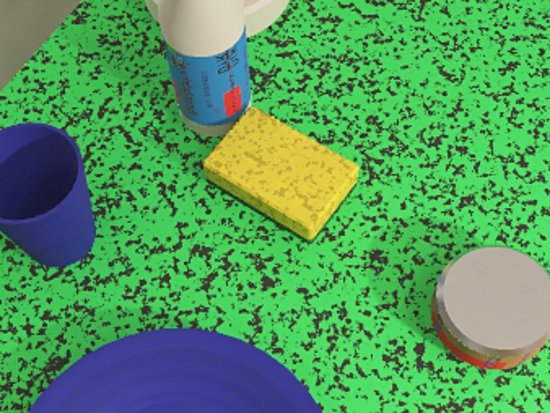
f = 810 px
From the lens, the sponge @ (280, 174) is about 0.613m away.
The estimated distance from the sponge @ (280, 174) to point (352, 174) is 0.054m.
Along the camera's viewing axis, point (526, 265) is 0.564m out.
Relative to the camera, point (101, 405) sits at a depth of 0.547m.
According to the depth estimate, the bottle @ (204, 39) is 0.566m from the camera.
